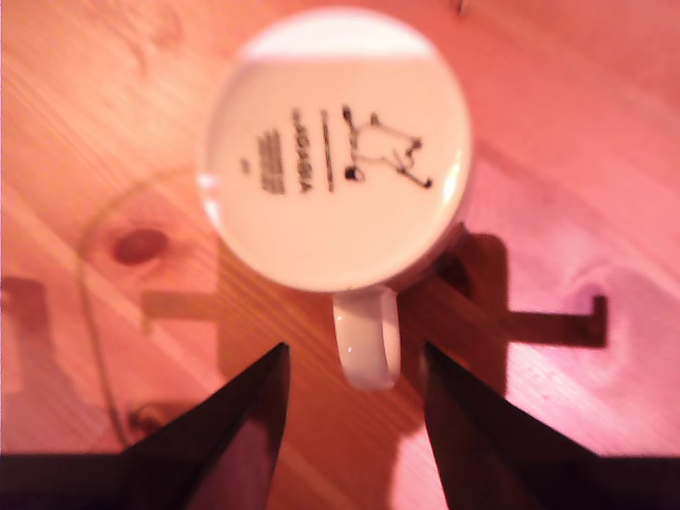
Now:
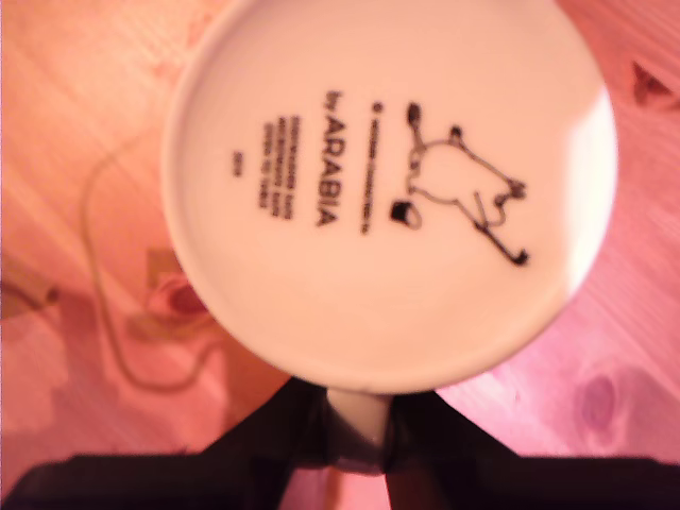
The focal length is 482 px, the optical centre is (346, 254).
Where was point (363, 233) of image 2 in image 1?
moved
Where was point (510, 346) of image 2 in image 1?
moved
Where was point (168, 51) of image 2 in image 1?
out of view
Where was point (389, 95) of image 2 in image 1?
moved
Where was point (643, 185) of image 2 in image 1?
[612, 61]
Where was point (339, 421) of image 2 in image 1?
moved
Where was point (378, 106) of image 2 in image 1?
moved
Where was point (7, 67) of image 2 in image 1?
out of view
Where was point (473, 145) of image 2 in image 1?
moved
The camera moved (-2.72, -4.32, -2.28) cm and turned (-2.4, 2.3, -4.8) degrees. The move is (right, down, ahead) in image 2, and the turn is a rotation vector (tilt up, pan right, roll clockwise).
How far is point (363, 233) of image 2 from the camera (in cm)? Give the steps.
Same point in image 1: it moved, so can't triangulate
Depth ≈ 7.5 cm
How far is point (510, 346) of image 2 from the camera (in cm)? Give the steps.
Same point in image 1: it moved, so can't triangulate
Depth ≈ 7.1 cm
